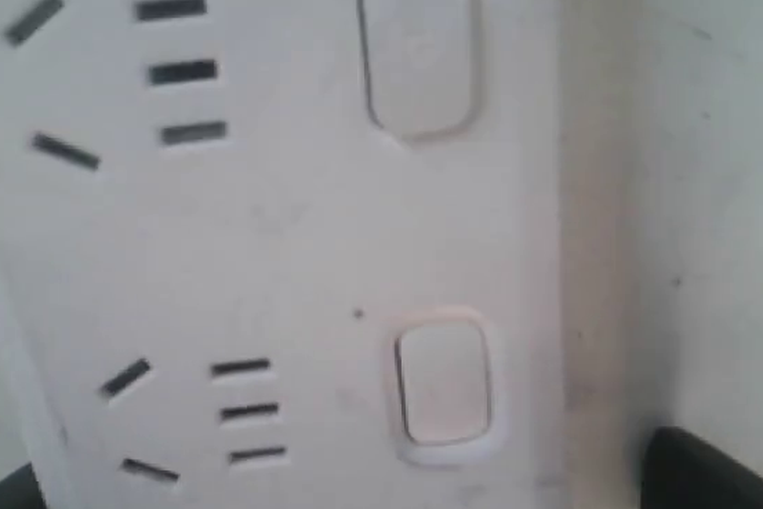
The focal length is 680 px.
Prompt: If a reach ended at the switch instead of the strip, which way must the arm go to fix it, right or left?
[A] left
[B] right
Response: A

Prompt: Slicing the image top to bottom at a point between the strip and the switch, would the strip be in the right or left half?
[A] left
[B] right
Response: A

